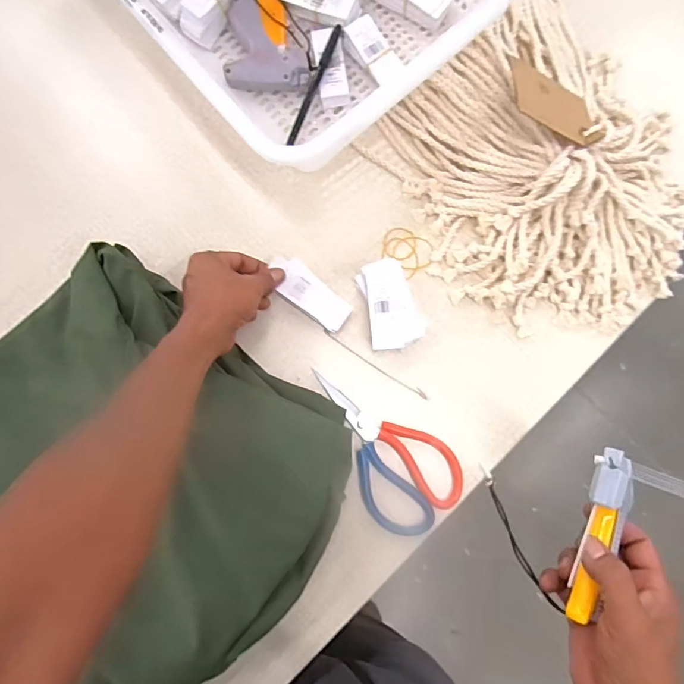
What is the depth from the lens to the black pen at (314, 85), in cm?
52.5
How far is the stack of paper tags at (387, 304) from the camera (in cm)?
49.4
